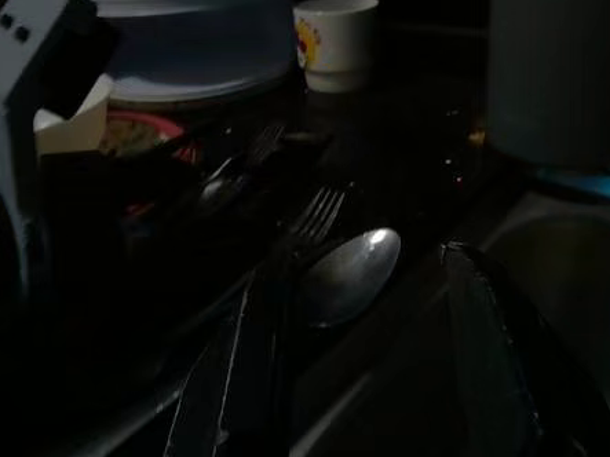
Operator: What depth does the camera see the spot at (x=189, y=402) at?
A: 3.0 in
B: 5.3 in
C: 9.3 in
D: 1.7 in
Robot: A
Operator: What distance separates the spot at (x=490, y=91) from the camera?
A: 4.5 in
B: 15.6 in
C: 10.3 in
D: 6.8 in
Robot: B
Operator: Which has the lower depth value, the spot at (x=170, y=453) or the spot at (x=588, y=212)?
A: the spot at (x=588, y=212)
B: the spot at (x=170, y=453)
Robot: B
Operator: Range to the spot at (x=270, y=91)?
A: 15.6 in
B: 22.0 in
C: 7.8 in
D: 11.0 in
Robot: B
